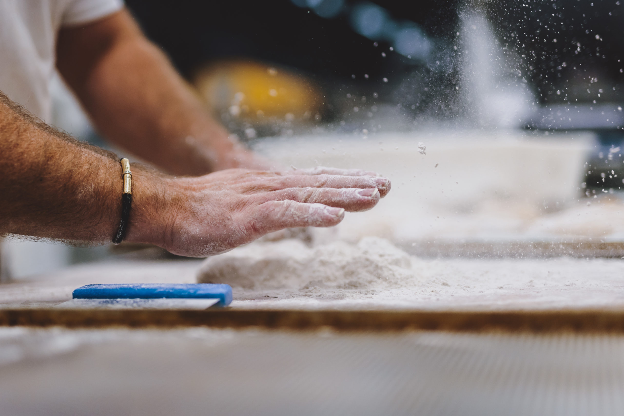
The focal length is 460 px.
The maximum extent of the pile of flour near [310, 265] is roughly 19 cm.
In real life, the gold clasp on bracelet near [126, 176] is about 3 cm long.
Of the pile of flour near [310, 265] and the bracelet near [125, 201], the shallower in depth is the bracelet.
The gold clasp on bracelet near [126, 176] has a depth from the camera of 36 cm.
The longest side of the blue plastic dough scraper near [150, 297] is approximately 11 cm.
